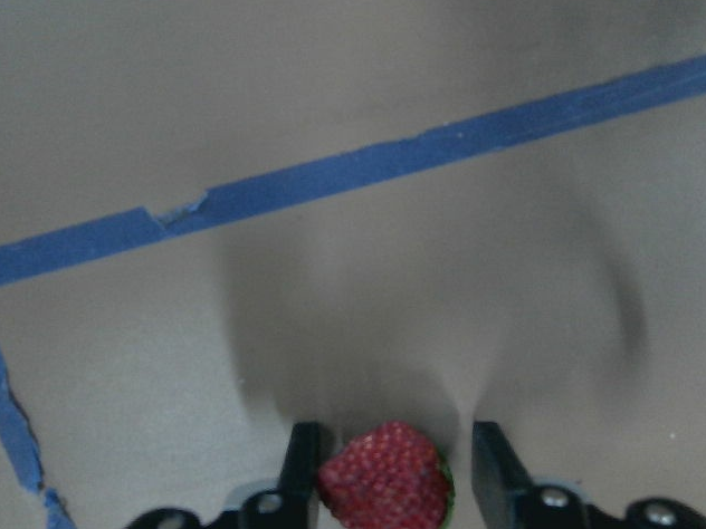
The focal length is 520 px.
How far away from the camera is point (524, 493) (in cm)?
11.3

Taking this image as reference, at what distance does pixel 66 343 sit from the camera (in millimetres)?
140

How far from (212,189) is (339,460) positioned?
0.253 ft

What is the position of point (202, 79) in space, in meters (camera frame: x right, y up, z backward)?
(-0.038, 0.046, -0.131)

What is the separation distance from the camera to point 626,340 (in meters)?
0.15

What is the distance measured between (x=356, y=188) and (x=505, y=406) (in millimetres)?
77

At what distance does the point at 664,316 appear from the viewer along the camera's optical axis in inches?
5.92

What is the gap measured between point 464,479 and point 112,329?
11.0 cm

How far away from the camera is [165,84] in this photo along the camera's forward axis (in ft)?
0.43

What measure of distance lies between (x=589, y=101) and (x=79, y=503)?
18.1 centimetres

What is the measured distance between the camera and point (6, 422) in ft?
0.47

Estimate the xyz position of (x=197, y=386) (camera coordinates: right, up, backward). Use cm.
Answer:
(-4.3, -3.4, -14.5)

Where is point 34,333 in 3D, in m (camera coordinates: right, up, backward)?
(-0.086, -0.018, -0.139)

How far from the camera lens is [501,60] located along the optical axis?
13.4cm

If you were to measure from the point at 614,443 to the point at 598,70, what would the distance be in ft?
0.36

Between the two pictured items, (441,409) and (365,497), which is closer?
(365,497)

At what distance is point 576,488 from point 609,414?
24 millimetres

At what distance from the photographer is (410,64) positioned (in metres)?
0.13

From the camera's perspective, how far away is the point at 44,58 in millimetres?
127
